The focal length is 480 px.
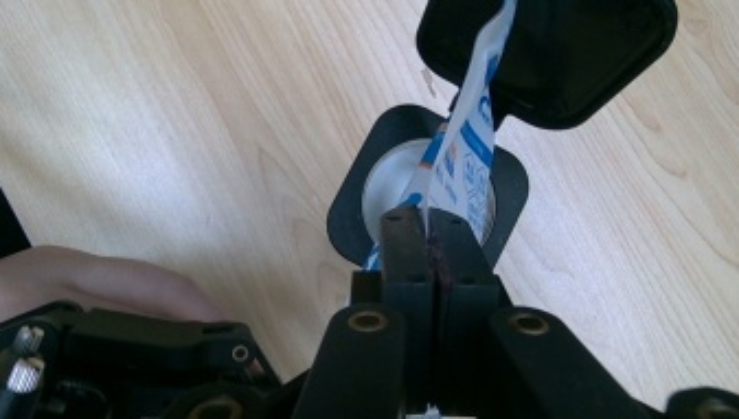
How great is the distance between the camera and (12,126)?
11.01 inches

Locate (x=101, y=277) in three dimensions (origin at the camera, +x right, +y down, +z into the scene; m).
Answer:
(-0.100, 0.026, 0.180)

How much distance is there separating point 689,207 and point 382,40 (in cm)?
21.7

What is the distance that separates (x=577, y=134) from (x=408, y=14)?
0.419 feet

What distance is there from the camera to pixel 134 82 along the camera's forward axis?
285 millimetres

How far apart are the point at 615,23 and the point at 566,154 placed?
15.7 cm

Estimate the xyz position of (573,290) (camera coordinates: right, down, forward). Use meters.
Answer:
(0.123, 0.049, 0.283)

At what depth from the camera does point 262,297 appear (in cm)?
27.5

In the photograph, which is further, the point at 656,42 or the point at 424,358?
the point at 656,42

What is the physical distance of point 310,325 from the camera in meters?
0.274

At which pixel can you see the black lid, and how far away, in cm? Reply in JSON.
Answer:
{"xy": [575, 42], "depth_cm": 15.6}

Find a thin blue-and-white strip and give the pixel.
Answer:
(476, 132)

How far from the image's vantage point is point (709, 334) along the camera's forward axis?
0.930ft

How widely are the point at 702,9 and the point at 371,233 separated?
276mm

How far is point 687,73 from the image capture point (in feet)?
0.985

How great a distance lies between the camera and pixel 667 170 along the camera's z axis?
293mm

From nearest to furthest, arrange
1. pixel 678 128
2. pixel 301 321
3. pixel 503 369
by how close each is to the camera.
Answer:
pixel 503 369, pixel 301 321, pixel 678 128

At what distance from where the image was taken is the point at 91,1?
28.9 centimetres
